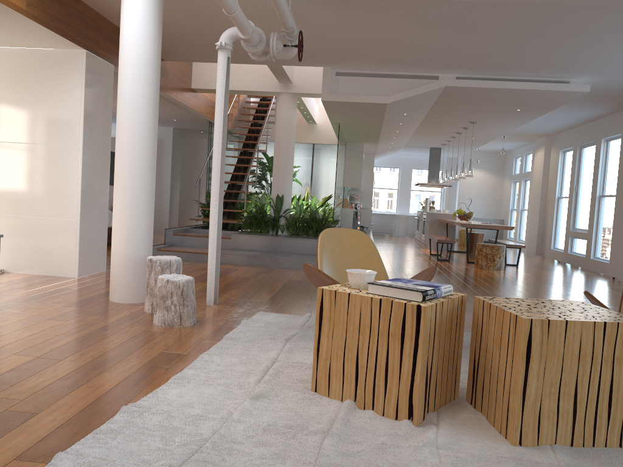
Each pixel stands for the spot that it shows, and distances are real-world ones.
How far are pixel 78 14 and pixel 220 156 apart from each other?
86.5 inches

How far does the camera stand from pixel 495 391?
2.32 m

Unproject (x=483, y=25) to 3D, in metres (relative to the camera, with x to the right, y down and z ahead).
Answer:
(1.65, -2.00, 5.17)

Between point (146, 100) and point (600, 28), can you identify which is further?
point (600, 28)

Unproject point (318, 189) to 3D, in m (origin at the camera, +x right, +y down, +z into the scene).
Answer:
(0.17, -1.04, 12.76)

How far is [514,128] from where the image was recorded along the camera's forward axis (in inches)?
401

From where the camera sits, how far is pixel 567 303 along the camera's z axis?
2531 millimetres

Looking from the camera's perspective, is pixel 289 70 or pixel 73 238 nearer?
pixel 73 238

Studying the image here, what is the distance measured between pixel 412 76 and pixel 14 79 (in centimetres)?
473

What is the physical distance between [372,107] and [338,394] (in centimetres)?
564

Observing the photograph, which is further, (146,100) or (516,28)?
(516,28)

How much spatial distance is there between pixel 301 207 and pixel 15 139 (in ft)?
14.1

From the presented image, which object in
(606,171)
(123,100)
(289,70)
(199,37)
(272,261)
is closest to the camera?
(123,100)

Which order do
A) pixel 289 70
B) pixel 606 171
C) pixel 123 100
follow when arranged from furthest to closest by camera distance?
pixel 606 171 > pixel 289 70 > pixel 123 100

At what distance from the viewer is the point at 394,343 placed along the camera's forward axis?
2.32 m

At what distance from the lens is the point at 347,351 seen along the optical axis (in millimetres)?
2460

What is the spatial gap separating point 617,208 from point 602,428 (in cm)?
768

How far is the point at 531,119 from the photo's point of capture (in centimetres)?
910

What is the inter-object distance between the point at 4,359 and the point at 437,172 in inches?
496

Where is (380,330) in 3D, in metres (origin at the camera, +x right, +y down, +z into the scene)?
(0.30, 0.42, 2.36)

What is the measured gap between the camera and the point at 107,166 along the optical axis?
5927 mm

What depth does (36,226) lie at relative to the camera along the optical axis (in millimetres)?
5478

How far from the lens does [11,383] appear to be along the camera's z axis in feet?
8.13
